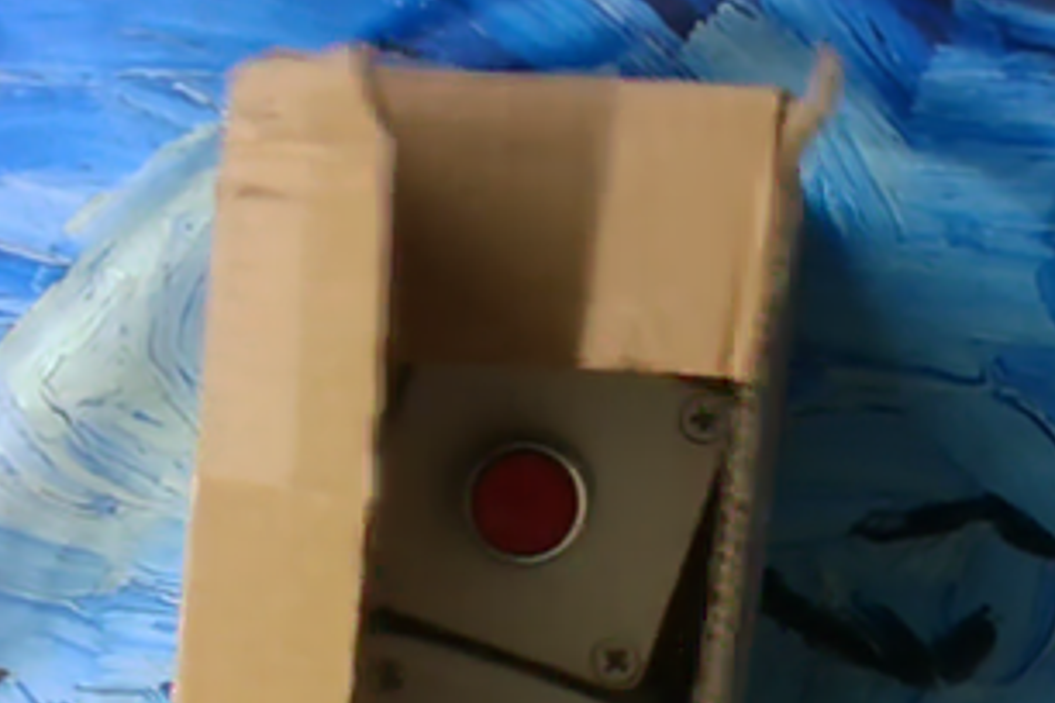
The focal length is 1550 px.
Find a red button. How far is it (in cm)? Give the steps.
Location: (532, 501)
Edge pixels: (470, 503), (584, 503)
Apparent size = 584 − 470 = 114 px
Real size ≈ 2.5 cm
Depth = focal length × real size / apparent size = 1550 × 2.5 / 114 = 34.0 cm
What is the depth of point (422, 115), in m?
0.30
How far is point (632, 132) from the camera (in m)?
0.30
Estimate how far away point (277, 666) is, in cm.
28.2
